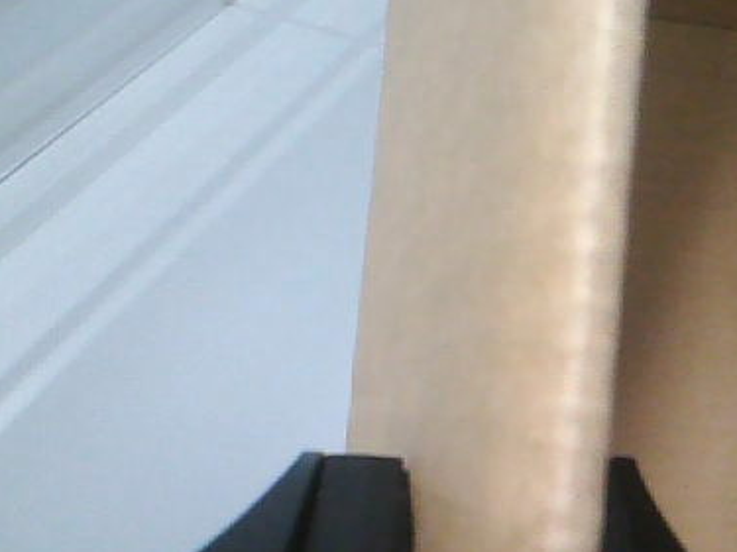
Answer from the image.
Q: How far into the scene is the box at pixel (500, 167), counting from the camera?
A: approx. 10.6 cm
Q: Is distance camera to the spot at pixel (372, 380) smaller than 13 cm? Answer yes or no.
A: no
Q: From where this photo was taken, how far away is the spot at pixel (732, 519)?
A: approx. 30.6 cm
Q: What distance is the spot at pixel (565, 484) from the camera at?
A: approx. 8.1 cm
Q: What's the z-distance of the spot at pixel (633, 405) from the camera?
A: approx. 31.6 cm
